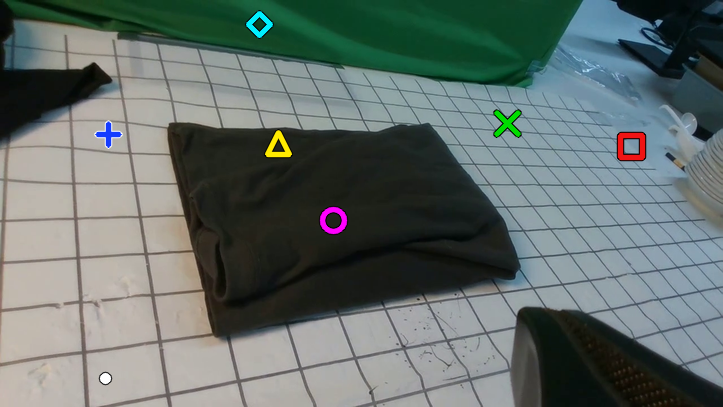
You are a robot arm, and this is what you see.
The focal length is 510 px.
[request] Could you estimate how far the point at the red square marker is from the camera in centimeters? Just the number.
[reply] 94.4
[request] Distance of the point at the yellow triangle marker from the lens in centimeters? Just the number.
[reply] 54.8
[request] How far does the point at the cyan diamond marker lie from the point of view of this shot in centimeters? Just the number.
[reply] 66.3
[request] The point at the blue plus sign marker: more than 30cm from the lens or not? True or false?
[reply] True
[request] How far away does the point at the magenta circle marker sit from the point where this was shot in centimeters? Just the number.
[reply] 44.9
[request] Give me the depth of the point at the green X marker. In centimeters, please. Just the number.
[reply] 81.8
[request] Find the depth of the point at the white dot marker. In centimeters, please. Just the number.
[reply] 33.3
